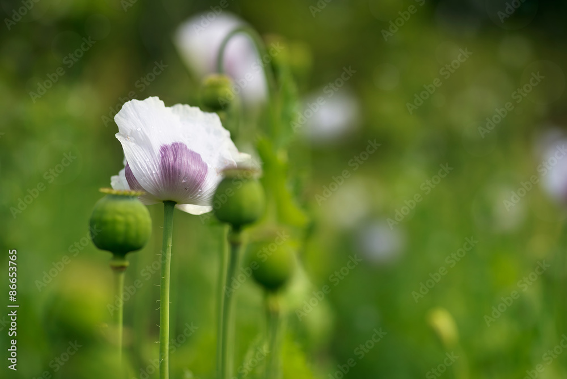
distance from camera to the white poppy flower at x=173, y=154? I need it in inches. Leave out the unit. 21.8
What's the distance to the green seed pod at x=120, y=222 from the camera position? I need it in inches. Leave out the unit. 20.6
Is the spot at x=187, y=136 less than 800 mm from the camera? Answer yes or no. Yes.
